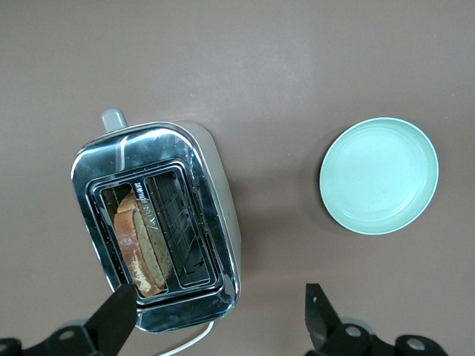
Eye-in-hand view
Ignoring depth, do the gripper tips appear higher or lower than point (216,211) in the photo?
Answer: Lower.
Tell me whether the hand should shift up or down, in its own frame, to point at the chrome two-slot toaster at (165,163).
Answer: Up.
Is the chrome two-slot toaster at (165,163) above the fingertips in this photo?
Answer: Yes.
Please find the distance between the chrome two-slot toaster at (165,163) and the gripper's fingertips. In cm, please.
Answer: Approximately 18.0 cm.
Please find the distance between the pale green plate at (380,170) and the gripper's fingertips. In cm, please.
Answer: Approximately 42.2 cm.
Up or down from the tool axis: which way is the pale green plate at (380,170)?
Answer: Up.
